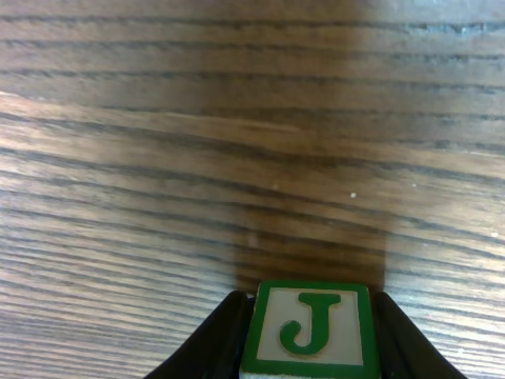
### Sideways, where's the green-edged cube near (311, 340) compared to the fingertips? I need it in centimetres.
right by 0.4

